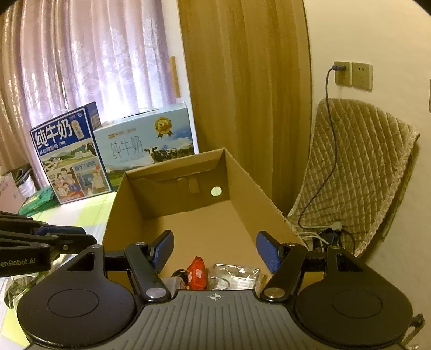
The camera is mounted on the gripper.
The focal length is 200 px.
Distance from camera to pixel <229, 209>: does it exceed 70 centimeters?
No.
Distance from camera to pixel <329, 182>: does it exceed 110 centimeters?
No.
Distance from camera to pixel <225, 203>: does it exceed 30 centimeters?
Yes.
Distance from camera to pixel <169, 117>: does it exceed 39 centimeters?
Yes.
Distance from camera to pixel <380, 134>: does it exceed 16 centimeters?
Yes.
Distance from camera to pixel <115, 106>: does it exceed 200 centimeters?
No.
